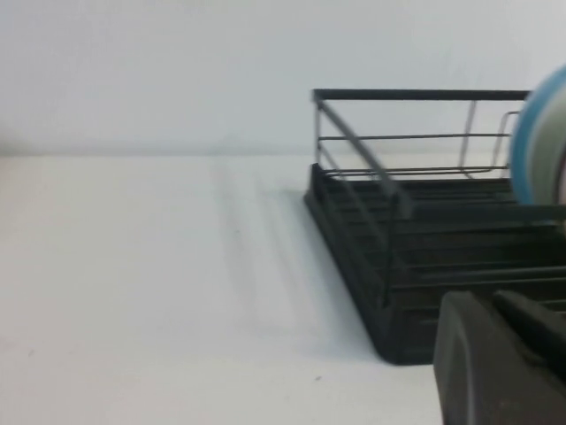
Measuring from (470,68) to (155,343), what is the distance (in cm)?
56.1

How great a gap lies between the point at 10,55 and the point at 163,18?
0.188m

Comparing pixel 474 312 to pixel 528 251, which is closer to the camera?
pixel 474 312

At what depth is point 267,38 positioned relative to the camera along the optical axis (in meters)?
0.678

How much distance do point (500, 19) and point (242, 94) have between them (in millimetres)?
350

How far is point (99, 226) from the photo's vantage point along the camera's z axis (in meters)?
0.552

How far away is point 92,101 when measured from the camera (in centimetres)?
68.5

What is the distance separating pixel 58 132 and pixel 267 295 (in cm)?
40.8

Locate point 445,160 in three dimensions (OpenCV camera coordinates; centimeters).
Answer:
(21.8, -7.8, 73.4)

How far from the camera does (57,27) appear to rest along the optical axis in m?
0.644

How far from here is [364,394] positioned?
35.7 centimetres

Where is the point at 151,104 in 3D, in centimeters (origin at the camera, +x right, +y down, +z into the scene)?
(-17.2, -14.6, 69.5)

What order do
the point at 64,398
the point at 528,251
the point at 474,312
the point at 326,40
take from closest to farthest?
1. the point at 474,312
2. the point at 64,398
3. the point at 528,251
4. the point at 326,40

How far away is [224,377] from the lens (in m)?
0.368

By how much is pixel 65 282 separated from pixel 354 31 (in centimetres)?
46.1

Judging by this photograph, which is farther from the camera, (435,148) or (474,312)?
(435,148)

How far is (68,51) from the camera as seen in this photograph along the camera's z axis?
2.155ft

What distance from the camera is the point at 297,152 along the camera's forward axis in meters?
0.744

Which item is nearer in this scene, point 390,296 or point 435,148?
point 390,296

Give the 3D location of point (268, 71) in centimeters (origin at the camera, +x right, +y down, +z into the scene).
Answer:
(-2.2, -18.9, 69.5)

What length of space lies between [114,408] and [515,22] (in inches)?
26.20

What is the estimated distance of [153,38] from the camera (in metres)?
0.662

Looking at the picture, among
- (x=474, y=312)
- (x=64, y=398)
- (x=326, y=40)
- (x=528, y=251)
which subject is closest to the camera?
(x=474, y=312)
